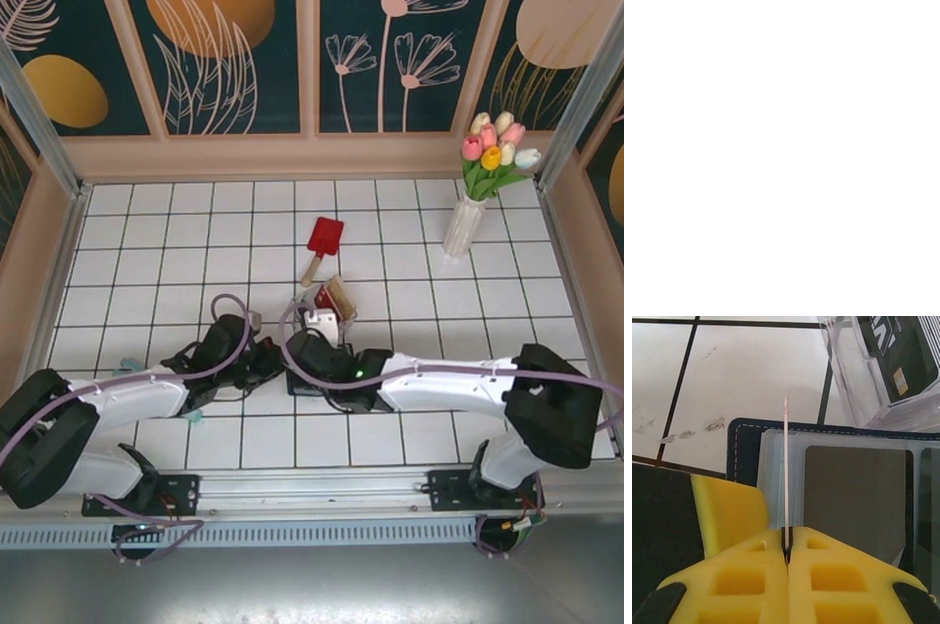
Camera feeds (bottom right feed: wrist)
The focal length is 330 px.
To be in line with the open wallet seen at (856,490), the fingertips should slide 3 centimetres right.
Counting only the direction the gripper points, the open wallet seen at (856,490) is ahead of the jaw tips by 5 centimetres.
